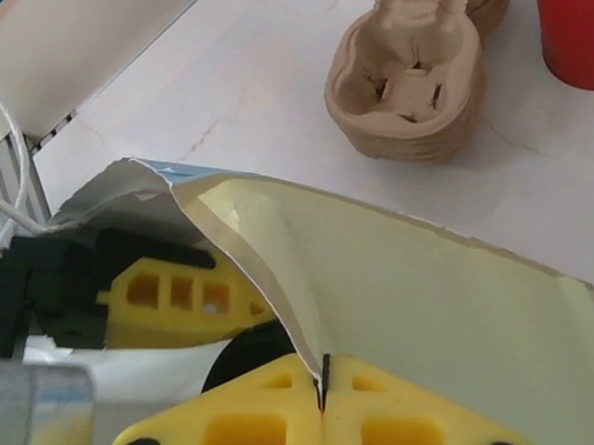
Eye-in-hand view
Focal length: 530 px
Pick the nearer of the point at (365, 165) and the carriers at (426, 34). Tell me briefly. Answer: That's the carriers at (426, 34).
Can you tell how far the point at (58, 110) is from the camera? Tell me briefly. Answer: Its depth is about 76.4 cm.
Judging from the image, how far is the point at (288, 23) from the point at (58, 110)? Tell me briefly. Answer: About 39.2 cm, straight-line.
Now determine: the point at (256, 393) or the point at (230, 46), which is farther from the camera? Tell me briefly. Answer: The point at (230, 46).
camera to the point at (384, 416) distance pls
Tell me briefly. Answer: The camera is 7.1 cm from the point at (384, 416).
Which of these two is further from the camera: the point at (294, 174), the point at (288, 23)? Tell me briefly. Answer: That would be the point at (288, 23).
